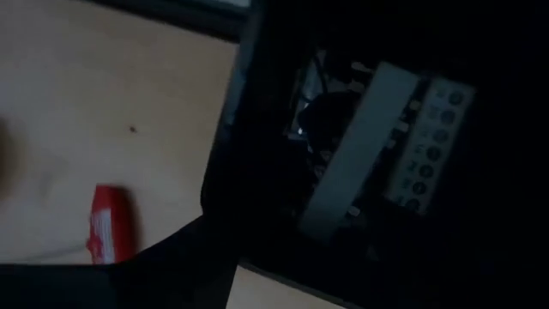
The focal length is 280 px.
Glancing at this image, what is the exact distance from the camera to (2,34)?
9.70 inches

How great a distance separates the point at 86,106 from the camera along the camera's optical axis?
0.22 meters

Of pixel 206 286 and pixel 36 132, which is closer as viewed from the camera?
pixel 206 286

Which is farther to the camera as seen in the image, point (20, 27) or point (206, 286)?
point (20, 27)

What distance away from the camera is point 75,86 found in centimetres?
22.7

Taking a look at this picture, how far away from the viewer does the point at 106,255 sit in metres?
0.19

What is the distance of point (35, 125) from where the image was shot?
0.730ft

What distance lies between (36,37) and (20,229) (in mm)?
165

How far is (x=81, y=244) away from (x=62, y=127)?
9.4 cm

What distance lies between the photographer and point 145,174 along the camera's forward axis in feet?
0.67

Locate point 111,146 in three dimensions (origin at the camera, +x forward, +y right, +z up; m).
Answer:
(0.212, -0.126, 0.007)

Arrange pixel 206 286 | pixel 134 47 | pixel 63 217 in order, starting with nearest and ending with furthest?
pixel 206 286 < pixel 63 217 < pixel 134 47

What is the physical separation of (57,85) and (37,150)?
5.6 cm

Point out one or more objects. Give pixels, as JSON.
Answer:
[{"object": "small black bin", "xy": [257, 172]}]

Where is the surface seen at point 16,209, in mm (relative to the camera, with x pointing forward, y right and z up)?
(208, -196, -41)

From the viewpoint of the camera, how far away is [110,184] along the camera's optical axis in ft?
0.67

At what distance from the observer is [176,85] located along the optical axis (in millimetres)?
218

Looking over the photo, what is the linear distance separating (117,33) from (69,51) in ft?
0.15
